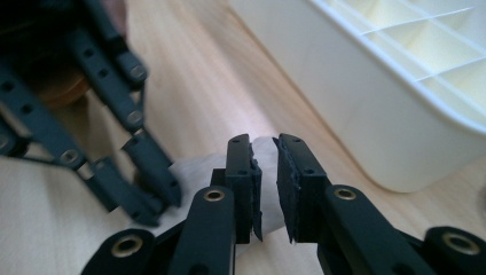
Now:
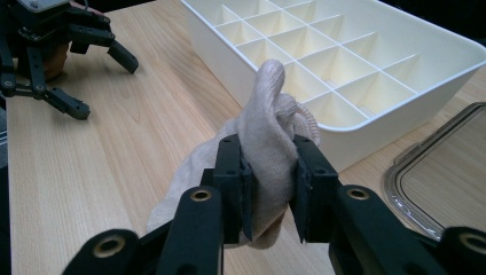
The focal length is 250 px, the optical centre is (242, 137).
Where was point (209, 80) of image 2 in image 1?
[249, 44]
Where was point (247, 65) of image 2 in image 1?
[331, 24]
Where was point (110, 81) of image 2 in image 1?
hidden
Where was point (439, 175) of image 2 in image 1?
out of view
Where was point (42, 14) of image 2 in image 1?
moved
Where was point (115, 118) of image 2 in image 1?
hidden
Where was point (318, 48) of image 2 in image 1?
[392, 20]
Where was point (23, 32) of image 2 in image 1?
moved
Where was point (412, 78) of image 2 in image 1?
out of view
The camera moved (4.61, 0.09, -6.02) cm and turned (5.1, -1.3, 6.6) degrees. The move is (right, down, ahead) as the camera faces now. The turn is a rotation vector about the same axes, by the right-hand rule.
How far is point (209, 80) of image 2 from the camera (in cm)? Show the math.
Same point in image 1: (249, 44)
Lens distortion: small
Without the rotation = (249, 44) rotated by (-5.1, 1.3, -6.6) degrees = (245, 68)
Shift in x = 245 - 209 = 36 px
Pixels from centre = 245 - 242 = 3 px
Depth = (focal length × move right - pixels from centre × move ahead) / shift = (250 × 4.61 - 3 × (-6.02)) / 36 = (1152.5 - (-18.06)) / 36 = 1170.56 / 36 = 32.5 cm
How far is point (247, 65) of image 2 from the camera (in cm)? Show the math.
Same point in image 1: (331, 24)
Lens distortion: small
Without the rotation = (331, 24) rotated by (-5.1, 1.3, -6.6) degrees = (322, 40)
Shift in x = 322 - 247 = 75 px
Pixels from centre = 322 - 242 = 80 px
Depth = (focal length × move right - pixels from centre × move ahead) / shift = (250 × 4.61 - 80 × (-6.02)) / 75 = (1152.5 - (-481.6)) / 75 = 1634.1 / 75 = 21.8 cm
